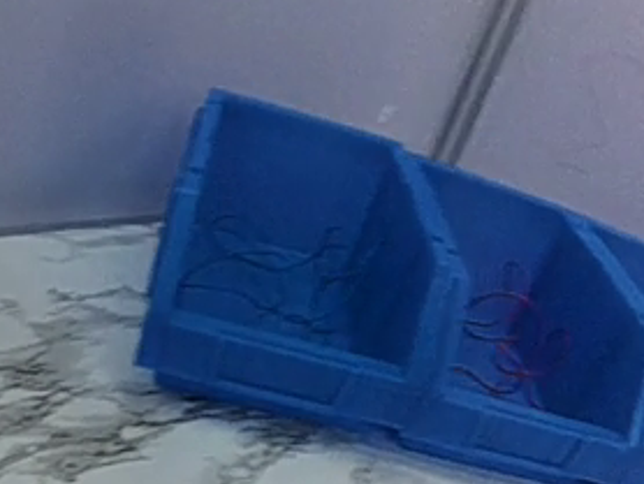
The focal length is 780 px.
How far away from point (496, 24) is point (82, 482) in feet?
2.127

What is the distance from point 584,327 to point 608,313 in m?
0.030

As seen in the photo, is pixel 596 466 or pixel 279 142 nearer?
pixel 596 466

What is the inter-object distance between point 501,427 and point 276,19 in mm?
369

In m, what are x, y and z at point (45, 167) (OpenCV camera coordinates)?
(-0.200, -0.058, 0.545)

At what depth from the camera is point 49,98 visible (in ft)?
1.705

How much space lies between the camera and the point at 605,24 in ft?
2.434

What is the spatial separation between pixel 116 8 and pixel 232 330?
259 mm

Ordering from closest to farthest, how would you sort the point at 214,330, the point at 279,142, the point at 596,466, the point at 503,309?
the point at 214,330 → the point at 596,466 → the point at 279,142 → the point at 503,309

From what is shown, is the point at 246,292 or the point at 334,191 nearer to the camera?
the point at 246,292

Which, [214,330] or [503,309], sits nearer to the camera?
[214,330]

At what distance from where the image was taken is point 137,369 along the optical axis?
0.436 meters

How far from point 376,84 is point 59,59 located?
33.1 cm

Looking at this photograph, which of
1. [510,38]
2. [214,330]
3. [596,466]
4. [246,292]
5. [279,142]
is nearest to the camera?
[214,330]

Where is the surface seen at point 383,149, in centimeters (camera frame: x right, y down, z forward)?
(4.6, -7.0, 58.9)

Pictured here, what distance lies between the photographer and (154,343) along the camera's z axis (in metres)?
0.394

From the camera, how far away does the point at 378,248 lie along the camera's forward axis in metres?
0.541

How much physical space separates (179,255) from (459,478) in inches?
8.38

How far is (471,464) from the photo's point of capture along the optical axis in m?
0.462

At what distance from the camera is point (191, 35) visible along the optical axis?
0.574 m

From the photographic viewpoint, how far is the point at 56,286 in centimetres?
48.0

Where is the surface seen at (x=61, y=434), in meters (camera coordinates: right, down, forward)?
(-0.131, 0.095, 0.368)

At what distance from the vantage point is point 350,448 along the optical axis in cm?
44.0
